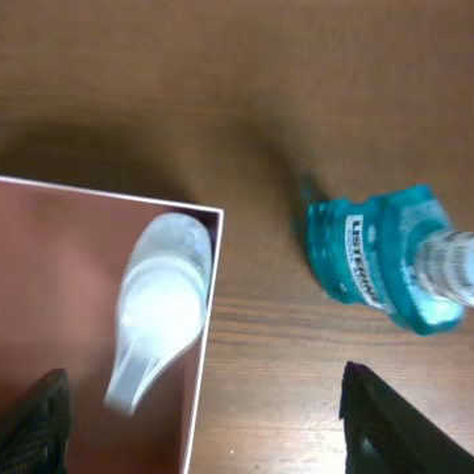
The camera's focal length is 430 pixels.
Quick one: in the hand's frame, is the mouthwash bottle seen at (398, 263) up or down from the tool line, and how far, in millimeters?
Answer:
29 down
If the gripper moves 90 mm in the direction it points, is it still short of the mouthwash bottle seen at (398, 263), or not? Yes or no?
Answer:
Yes
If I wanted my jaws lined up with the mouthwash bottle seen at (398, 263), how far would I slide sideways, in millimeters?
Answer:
101 right
